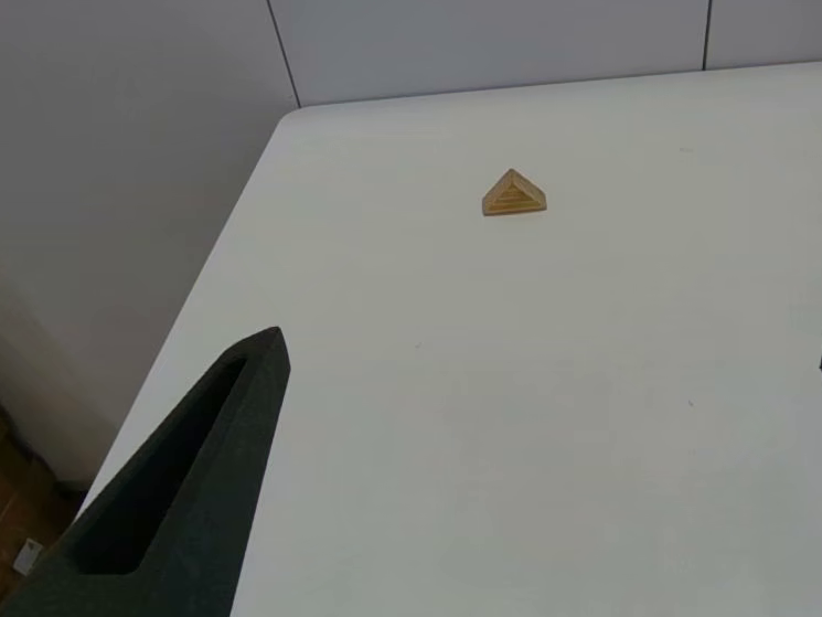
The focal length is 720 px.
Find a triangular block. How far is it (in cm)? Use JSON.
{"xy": [513, 195], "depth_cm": 52.5}
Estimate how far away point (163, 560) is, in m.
0.073
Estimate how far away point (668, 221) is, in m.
0.506
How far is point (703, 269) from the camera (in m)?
0.463
